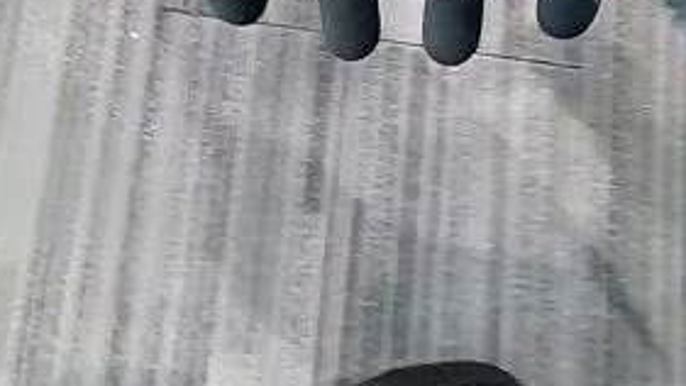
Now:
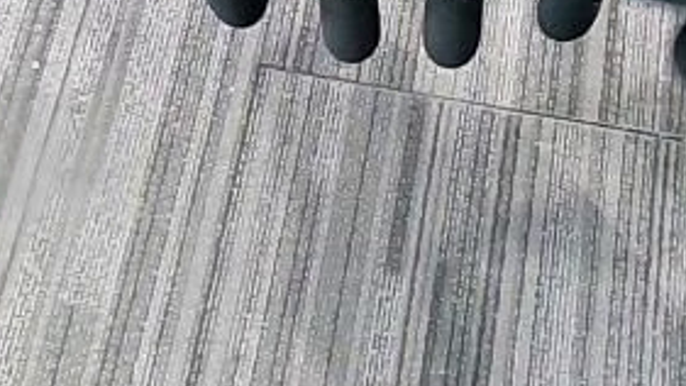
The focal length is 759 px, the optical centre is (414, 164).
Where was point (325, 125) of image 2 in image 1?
[234, 69]
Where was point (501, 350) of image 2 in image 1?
[420, 279]
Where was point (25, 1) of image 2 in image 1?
out of view
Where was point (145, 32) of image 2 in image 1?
out of view
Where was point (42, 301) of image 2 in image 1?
out of view
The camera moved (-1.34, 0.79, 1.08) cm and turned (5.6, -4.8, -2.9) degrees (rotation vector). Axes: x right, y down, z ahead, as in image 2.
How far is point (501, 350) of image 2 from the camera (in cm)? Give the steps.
Match in image 1: (420, 279)
Lens distortion: small
Corrected for the turn = (420, 279) rotated by (-5.6, 4.8, 2.9) degrees = (477, 359)
Shift in x = 477 - 501 = -24 px
Pixels from centre = 477 - 414 = 63 px
Depth = (focal length * move right - pixels from centre * move ahead) / shift = (759 * (-1.34) - 63 * 1.08) / (-24) = (-1017.06 - 68.04) / (-24) = -1085.1 / (-24) = 45.2 cm
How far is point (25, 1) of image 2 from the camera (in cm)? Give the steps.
Match in image 1: out of view, so can't triangulate
Estimated depth ~ 49.7 cm
